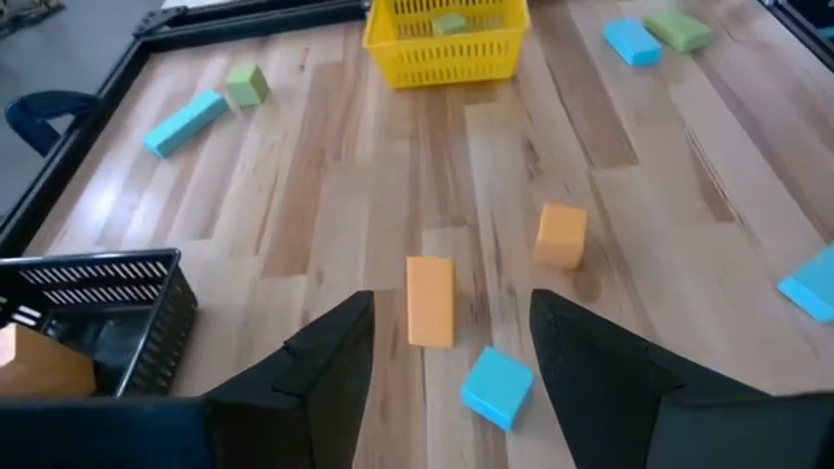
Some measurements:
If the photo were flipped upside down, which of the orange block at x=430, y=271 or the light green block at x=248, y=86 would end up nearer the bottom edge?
the light green block
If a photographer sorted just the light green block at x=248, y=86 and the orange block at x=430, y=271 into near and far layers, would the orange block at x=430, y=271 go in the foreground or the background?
the foreground
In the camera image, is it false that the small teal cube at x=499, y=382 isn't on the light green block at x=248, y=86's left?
no
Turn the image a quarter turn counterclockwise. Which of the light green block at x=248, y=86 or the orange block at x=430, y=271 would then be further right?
the orange block
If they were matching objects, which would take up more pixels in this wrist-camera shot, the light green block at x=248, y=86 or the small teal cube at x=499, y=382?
the small teal cube
